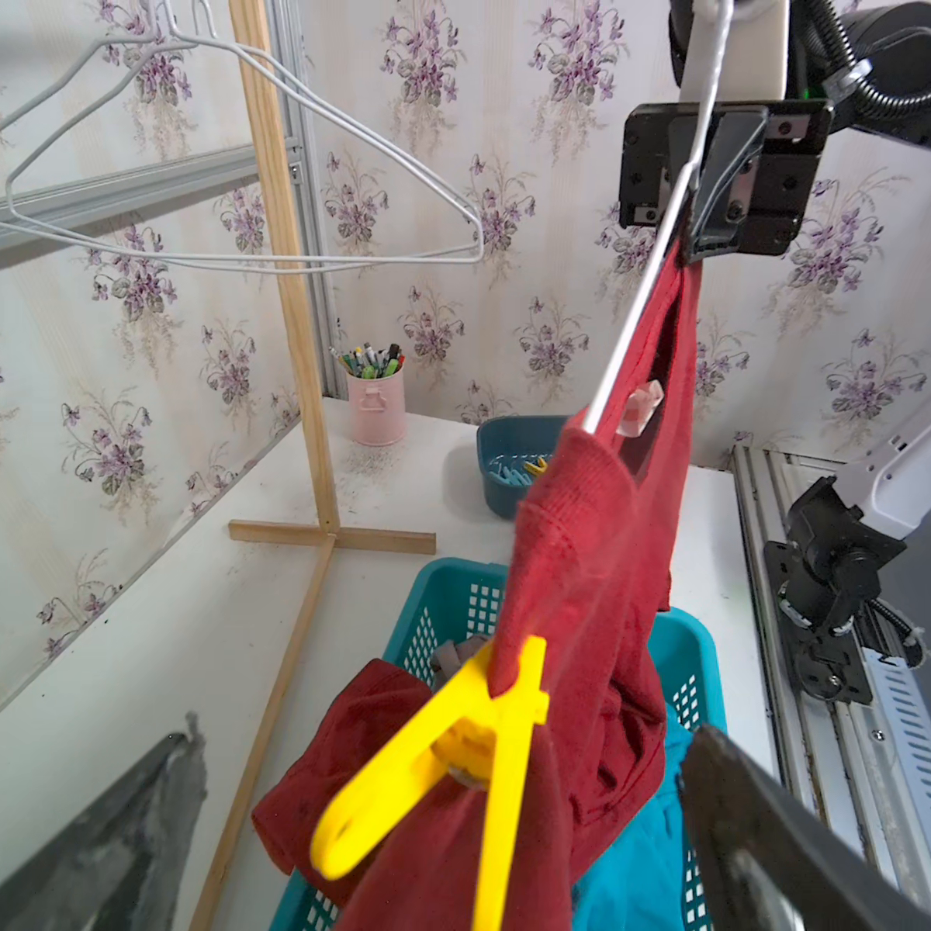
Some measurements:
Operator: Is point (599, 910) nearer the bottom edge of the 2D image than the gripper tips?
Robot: Yes
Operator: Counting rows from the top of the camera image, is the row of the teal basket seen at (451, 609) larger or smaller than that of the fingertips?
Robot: Smaller
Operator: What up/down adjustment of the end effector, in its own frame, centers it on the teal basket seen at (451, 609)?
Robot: Down: 26.6 centimetres
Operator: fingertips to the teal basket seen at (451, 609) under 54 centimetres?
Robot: Yes
